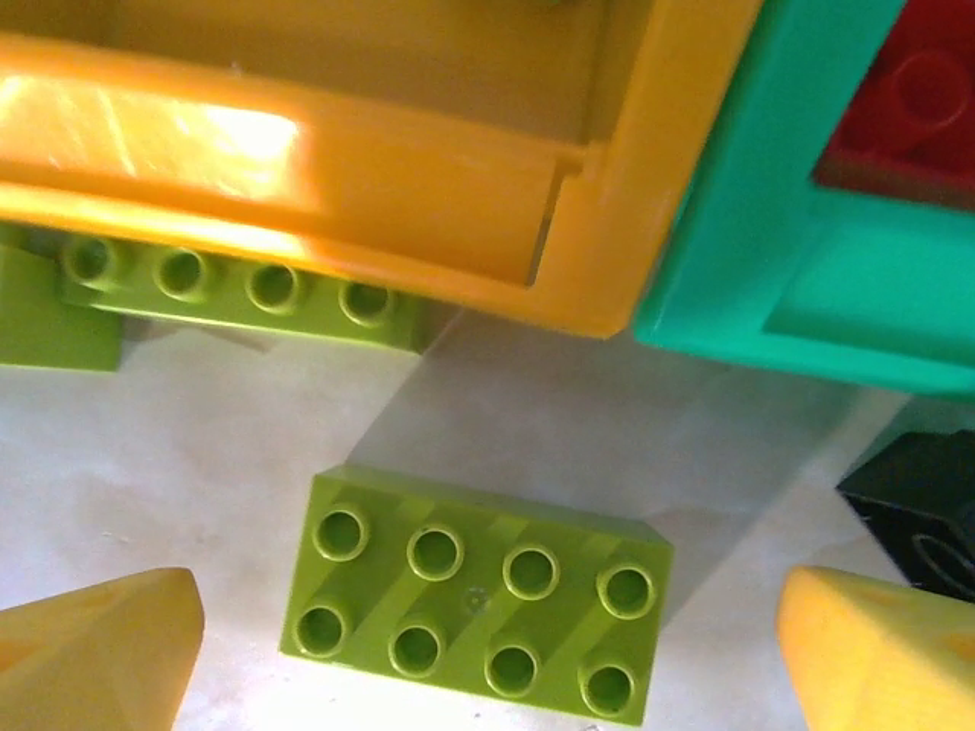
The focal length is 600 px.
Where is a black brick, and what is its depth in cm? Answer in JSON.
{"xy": [922, 510], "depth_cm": 9.6}
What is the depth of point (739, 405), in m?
0.12
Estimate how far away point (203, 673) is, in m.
0.12
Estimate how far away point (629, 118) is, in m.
0.07
